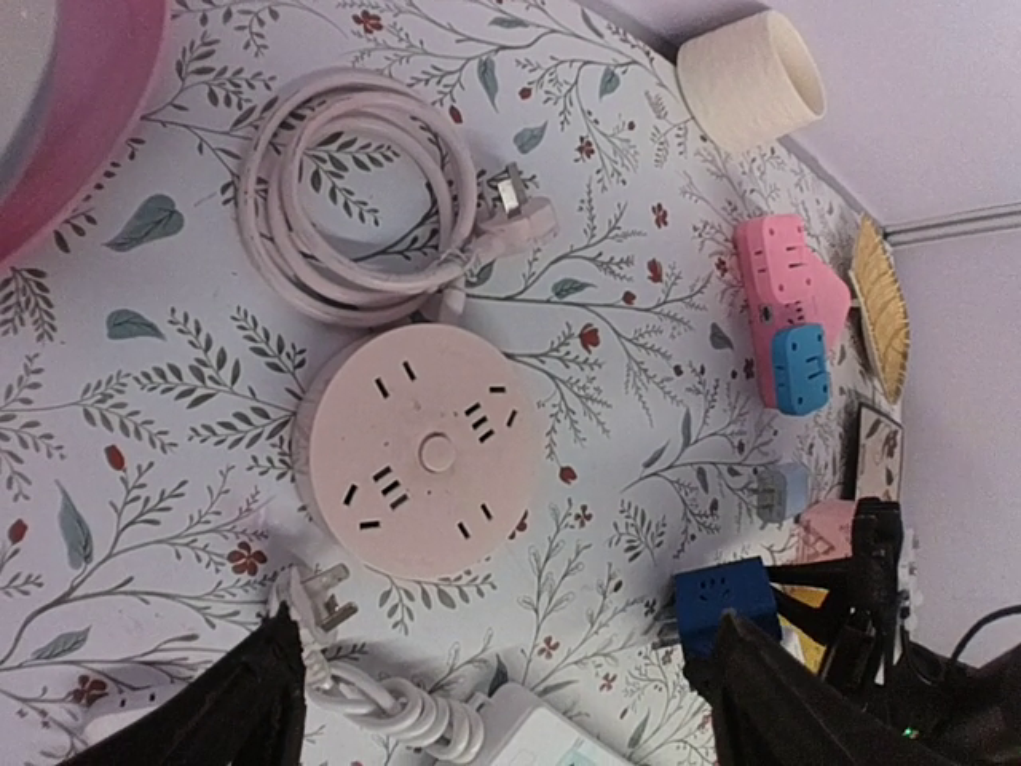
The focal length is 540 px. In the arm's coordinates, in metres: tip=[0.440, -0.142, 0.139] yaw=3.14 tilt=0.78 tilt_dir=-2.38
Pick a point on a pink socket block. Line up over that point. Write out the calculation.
Pink socket block: pixel (792, 288)
Going straight down, the gripper lands at: (333, 538)
Gap right in the picture ~ 0.311 m
Gap up in the picture ~ 0.129 m
Picture right, in the arm's axes = (cos(yaw), sin(yaw)) = (cos(3.14), sin(3.14)) = (-1.000, 0.002)
Picture up, in the arm's axes = (-sin(yaw), cos(yaw)) = (-0.002, -1.000)
Move = gap right * picture right + gap up * picture up = 0.311 * (-1.000, 0.002) + 0.129 * (-0.002, -1.000) = (-0.311, -0.128) m
New position = tip + move = (0.440, -0.142) + (-0.311, -0.128) = (0.129, -0.270) m
Distance to move = sqrt((-0.311)**2 + (-0.128)**2) = 0.336 m
Lined up already (within 0.02 m)? 0.336 >= 0.02, so no
